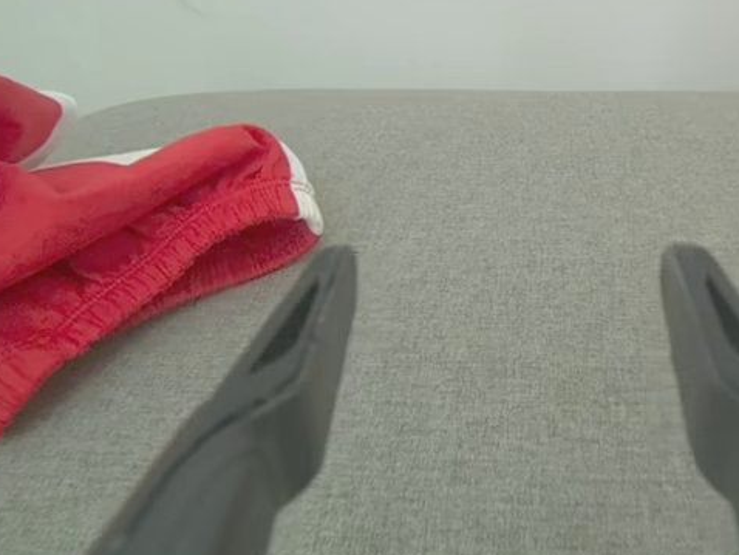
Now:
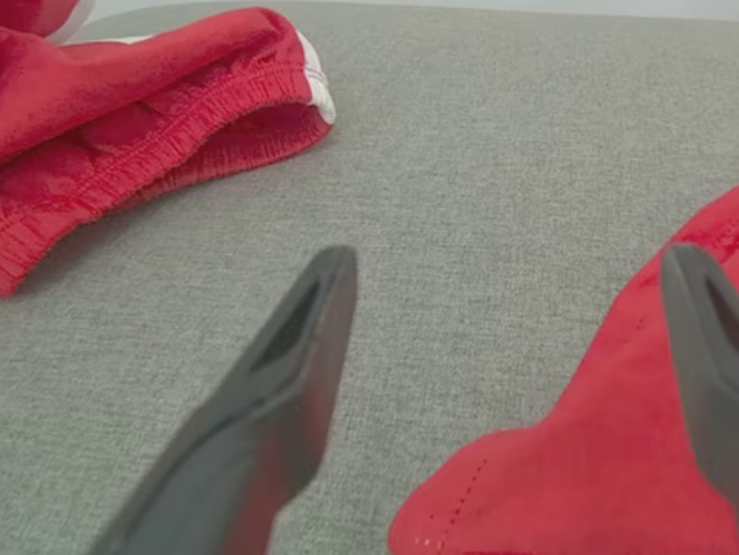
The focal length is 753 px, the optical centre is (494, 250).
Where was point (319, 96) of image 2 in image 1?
[306, 209]
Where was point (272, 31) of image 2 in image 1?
[257, 147]
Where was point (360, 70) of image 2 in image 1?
[346, 168]
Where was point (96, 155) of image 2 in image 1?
[82, 284]
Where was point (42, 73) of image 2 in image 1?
[25, 207]
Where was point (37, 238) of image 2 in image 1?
[24, 379]
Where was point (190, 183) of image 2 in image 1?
[178, 303]
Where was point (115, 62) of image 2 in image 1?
[99, 192]
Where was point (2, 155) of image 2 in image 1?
out of view
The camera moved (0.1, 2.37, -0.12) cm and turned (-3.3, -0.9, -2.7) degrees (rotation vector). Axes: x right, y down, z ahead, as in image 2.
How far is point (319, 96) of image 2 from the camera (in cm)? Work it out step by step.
In image 1: (306, 209)
Lens distortion: small
Without the rotation = (306, 209) rotated by (3.3, 0.9, 2.7) degrees = (321, 157)
Shift in y = 157 − 96 = 61 px
Pixels from centre = 157 − 250 = -93 px
Depth = (focal length × move down − pixels from centre × move ahead) / shift = (753 × 2.37 − (-93) × (-0.12)) / 61 = (1784.61 − 11.16) / 61 = 1773.45 / 61 = 29.1 cm
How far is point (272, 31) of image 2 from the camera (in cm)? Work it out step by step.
In image 1: (257, 147)
Lens distortion: small
Without the rotation = (257, 147) rotated by (3.3, 0.9, 2.7) degrees = (274, 92)
Shift in y = 92 − 31 = 61 px
Pixels from centre = 92 − 250 = -158 px
Depth = (focal length × move down − pixels from centre × move ahead) / shift = (753 × 2.37 − (-158) × (-0.12)) / 61 = (1784.61 − 18.96) / 61 = 1765.65 / 61 = 28.9 cm
